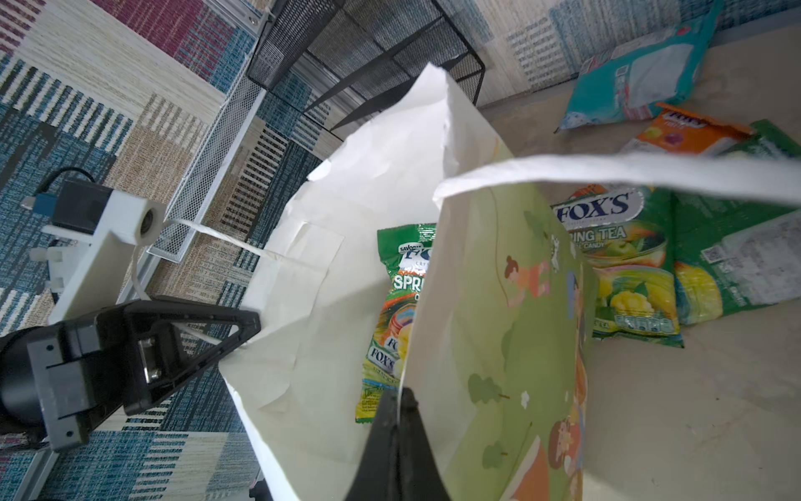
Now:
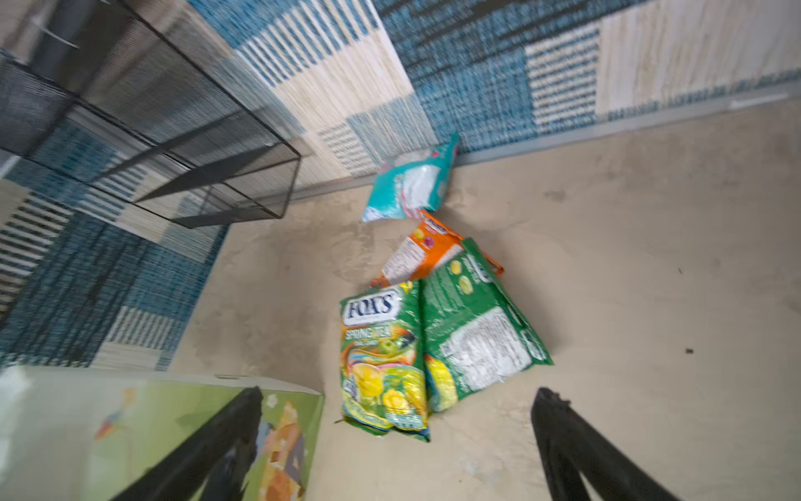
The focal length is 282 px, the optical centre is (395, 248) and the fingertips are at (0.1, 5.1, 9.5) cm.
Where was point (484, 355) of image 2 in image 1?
[785, 262]
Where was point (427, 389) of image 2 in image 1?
[676, 296]
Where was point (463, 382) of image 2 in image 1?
[738, 294]
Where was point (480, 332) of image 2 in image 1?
[782, 235]
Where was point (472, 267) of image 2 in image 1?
[772, 156]
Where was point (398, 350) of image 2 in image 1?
[637, 252]
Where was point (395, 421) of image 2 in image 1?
[628, 323]
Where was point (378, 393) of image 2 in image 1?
[604, 295]
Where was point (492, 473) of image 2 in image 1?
[775, 397]
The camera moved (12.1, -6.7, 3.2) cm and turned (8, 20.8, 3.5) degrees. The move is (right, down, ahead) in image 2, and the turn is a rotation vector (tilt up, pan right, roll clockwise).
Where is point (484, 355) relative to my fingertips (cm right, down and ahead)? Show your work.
Match in image 1: (785, 262)
Lens distortion: small
Without the rotation = (785, 262) rotated by (-8, -20.8, -3.5) degrees = (583, 278)
Shift in x = 583 - 484 = 99 px
Pixels from centre = 583 - 395 = 188 px
Depth = (focal length * move right - pixels from centre * move ahead) / shift = (282 * 12.1 - 188 * 3.2) / 99 = (3412.2 - 601.6) / 99 = 2810.6 / 99 = 28.4 cm
Right of the camera ≈ 9.0 cm
Down from the camera ≈ 10.1 cm
From the fingertips = (right, down, depth) - fingertips = (9.0, 10.1, 28.4) - (0.1, 5.1, 9.5) = (8.9, 5.0, 18.9) cm
Between the fingers? no
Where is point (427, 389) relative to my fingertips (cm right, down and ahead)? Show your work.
Match in image 1: (676, 296)
Lens distortion: small
Without the rotation = (676, 296) rotated by (-8, -20.8, -3.5) degrees = (528, 311)
Shift in x = 528 - 427 = 101 px
Pixels from centre = 528 - 395 = 133 px
Depth = (focal length * move right - pixels from centre * move ahead) / shift = (282 * 12.1 - 133 * 3.2) / 101 = (3412.2 - 425.6) / 101 = 2986.6 / 101 = 29.6 cm
Right of the camera ≈ 3.4 cm
Down from the camera ≈ 13.8 cm
From the fingertips = (right, down, depth) - fingertips = (3.4, 13.8, 29.6) - (0.1, 5.1, 9.5) = (3.3, 8.7, 20.1) cm
Between the fingers? no
